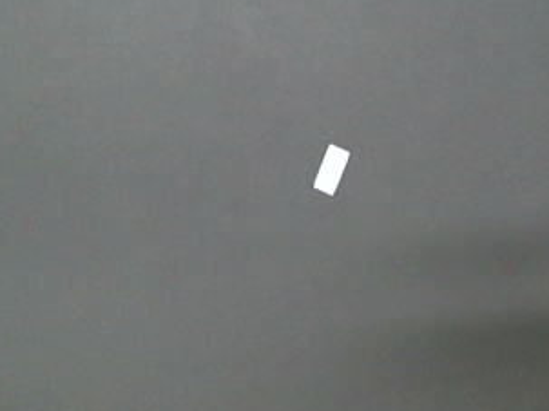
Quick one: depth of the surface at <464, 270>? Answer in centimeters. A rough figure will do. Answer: 55 cm
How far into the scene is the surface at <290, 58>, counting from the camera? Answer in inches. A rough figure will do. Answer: 22 in
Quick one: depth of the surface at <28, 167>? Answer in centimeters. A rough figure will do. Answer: 60 cm
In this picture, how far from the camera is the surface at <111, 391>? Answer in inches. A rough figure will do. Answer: 25 in
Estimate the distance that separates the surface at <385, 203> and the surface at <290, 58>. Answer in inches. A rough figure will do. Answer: 5 in
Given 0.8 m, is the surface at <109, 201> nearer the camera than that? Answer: yes
